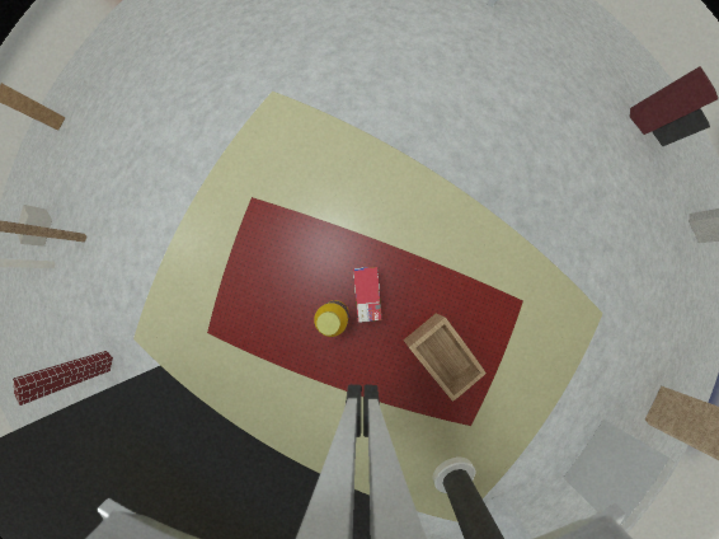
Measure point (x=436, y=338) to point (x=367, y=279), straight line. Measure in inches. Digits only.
6
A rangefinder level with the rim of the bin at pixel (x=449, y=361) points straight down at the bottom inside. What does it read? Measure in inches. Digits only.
2
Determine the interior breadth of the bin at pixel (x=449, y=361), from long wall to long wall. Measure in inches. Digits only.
2
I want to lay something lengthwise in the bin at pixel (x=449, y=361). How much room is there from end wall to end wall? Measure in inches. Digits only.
4
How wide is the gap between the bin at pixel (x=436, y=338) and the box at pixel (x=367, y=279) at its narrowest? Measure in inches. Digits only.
2
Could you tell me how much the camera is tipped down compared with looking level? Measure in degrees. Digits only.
87
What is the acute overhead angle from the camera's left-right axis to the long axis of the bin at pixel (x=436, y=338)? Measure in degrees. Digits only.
51
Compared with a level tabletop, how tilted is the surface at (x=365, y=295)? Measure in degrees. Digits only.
0
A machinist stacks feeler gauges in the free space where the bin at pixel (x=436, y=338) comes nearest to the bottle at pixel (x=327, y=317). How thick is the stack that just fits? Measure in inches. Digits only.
4
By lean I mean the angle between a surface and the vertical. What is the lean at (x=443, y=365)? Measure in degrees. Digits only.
90
